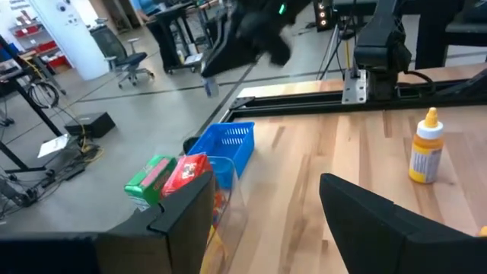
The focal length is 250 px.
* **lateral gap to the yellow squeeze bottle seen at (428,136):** right: 9.0 inches
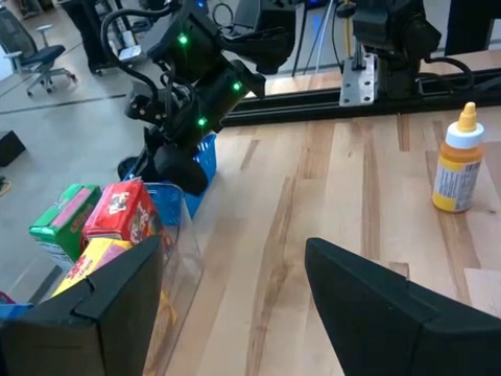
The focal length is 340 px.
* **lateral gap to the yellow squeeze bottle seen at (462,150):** right: 9.0 inches
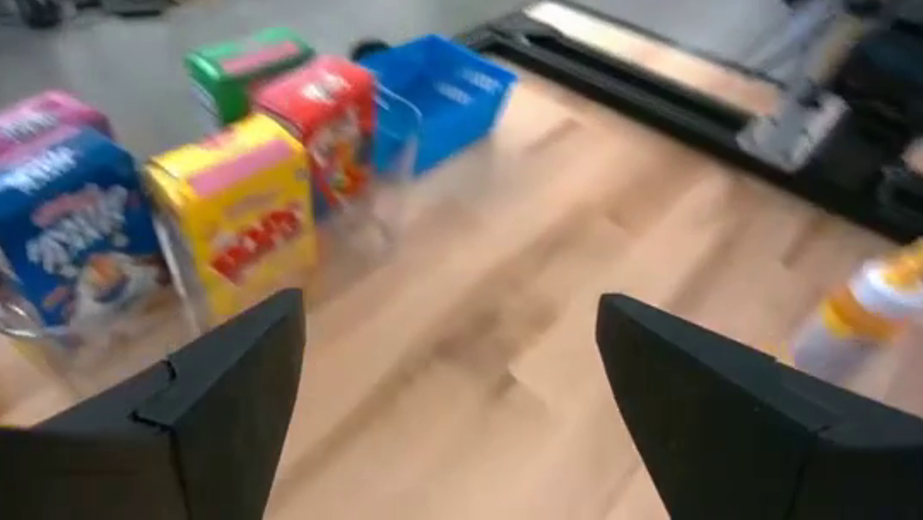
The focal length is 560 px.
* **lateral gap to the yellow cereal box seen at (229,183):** left: 3.8 inches
